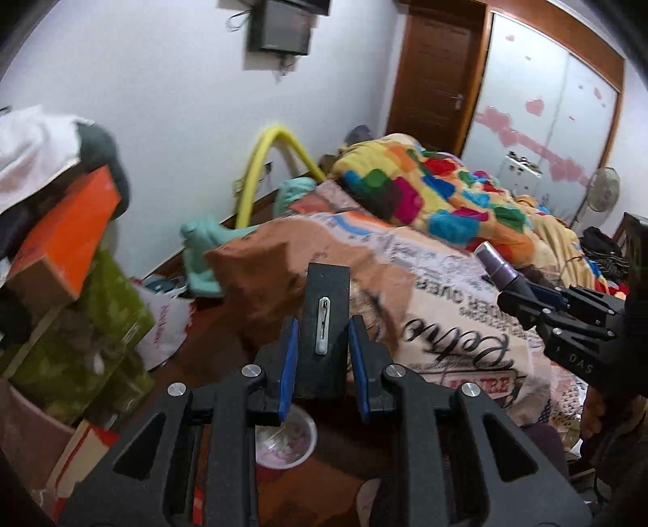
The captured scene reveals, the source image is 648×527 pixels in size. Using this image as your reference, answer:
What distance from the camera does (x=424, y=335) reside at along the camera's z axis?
0.447 m

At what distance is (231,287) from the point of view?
1.764 feet

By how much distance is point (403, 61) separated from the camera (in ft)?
6.745

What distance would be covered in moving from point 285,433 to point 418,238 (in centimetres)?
69.8

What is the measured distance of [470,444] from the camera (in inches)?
1.67

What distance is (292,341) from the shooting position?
0.099 m

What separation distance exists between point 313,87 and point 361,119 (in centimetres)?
99.6

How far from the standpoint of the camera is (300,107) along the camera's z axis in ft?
4.411

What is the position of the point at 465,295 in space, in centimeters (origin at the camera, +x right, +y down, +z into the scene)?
(33.0, 8.0, 51.3)

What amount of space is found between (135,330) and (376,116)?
2.958 meters

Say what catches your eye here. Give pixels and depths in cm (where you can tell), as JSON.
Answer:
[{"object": "yellow hoop", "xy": [258, 161]}, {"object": "newspaper-print sheet", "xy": [446, 292], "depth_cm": 51.6}, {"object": "multicoloured blanket", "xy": [425, 195], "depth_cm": 83.5}, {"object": "orange box", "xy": [60, 243]}]

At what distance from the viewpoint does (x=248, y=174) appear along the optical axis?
1188mm

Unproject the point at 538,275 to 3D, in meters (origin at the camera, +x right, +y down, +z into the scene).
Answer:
(0.695, 0.047, 0.584)

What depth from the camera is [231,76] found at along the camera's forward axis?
0.813 meters

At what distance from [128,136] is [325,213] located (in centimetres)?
75.0

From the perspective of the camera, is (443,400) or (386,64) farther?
(386,64)

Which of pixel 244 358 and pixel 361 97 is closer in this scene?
pixel 244 358

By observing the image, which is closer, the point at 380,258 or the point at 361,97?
the point at 380,258
